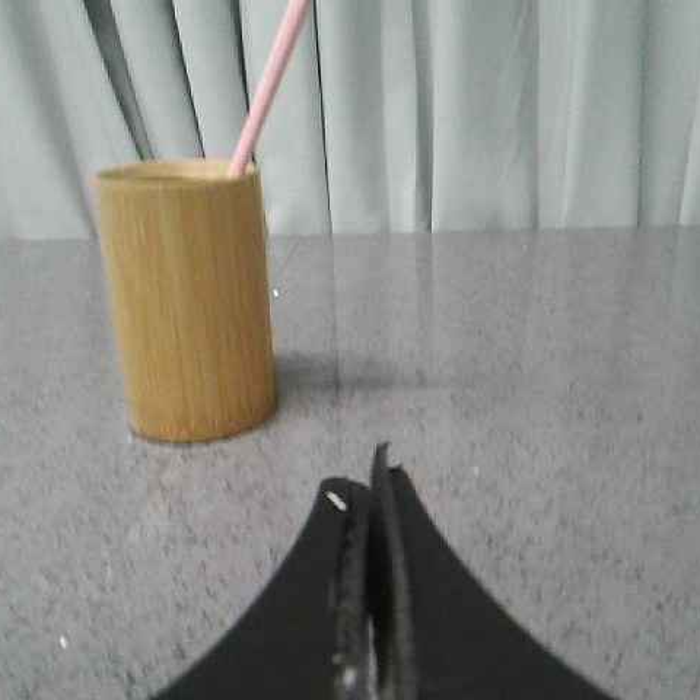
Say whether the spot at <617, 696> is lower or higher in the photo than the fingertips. In the photo, the spot at <617, 696> appears lower than the fingertips.
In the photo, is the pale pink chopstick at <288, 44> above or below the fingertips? The pale pink chopstick at <288, 44> appears above the fingertips in the photo.
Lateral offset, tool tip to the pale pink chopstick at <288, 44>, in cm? Something like 3.3cm to the left.
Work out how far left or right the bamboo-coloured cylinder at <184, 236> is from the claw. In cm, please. Maybe 8.2cm to the left.
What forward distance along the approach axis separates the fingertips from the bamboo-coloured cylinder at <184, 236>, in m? About 0.226m.
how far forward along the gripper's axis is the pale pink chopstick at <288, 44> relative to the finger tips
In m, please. I'd say 0.239m.
